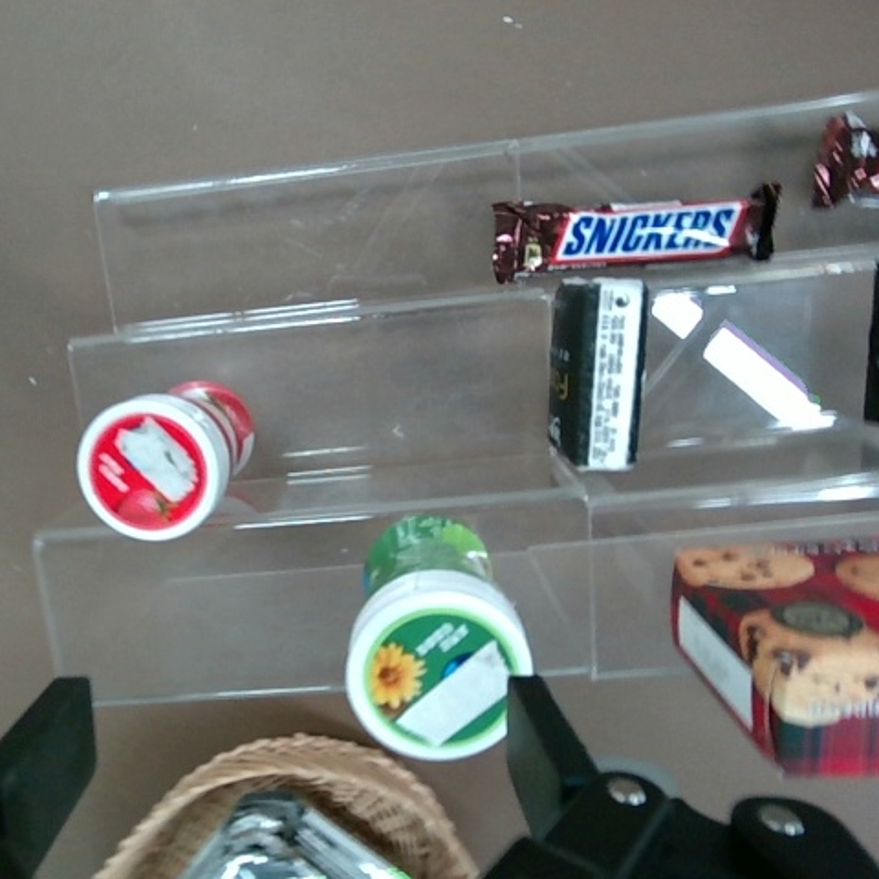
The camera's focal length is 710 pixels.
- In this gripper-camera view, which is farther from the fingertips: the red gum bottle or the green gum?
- The red gum bottle
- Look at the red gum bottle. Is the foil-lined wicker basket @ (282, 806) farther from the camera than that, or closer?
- Farther
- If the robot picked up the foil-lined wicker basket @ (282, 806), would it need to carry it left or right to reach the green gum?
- Right
